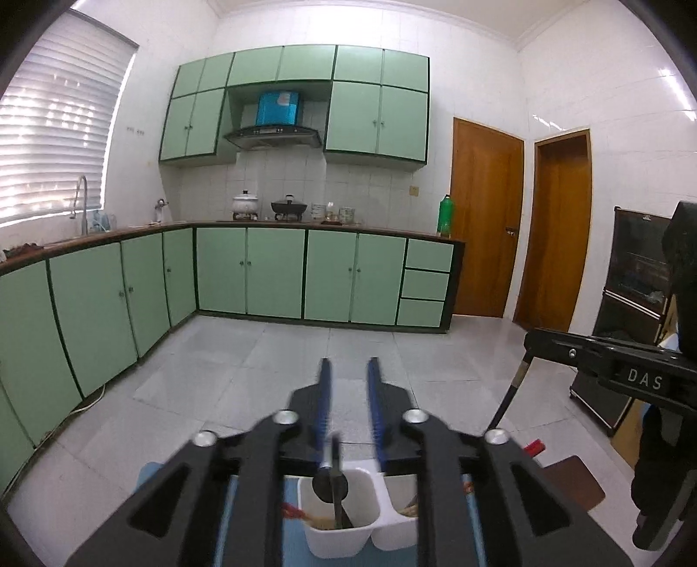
[INFO] closer to viewer the point at (x=289, y=457) vs the point at (x=558, y=300): point at (x=289, y=457)
[INFO] depth order the point at (x=319, y=299) vs the point at (x=222, y=338) - farther: point at (x=319, y=299)
[INFO] camera depth of the point at (x=420, y=155) (metres): 1.80
[INFO] the point at (x=289, y=457) → the point at (x=222, y=338) length (metres): 1.90
[INFO] farther target (the point at (x=362, y=130), the point at (x=240, y=183)): point at (x=240, y=183)
